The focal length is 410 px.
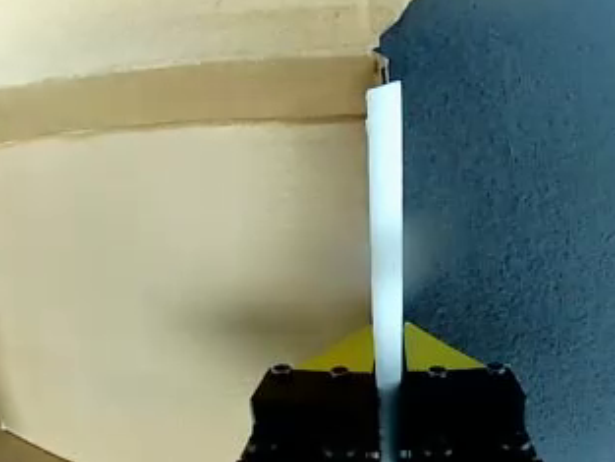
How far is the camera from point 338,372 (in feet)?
0.272

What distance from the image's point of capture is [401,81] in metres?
0.099

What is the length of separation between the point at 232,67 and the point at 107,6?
5.6cm

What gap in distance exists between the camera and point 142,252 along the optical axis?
0.121 meters

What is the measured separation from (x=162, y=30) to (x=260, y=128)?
0.150 ft

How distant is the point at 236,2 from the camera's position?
10.4 cm

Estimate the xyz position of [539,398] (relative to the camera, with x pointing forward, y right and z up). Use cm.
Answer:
(10.4, 6.7, -5.3)

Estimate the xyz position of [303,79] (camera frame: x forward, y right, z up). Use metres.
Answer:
(0.104, -0.002, 0.039)

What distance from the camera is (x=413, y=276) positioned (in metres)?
0.105

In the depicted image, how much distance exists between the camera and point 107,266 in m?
0.124

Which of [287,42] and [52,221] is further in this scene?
[52,221]

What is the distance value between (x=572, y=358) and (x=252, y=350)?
0.311ft

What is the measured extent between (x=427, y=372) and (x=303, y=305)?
0.043 m

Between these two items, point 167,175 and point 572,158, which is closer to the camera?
point 572,158

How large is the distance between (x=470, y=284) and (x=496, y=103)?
49 millimetres

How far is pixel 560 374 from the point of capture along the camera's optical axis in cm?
10.2

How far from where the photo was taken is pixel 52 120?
0.121 metres

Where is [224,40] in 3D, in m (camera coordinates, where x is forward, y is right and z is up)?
(0.106, -0.025, 0.052)

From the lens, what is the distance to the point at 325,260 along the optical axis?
0.110 meters

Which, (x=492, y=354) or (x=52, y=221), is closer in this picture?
(x=492, y=354)
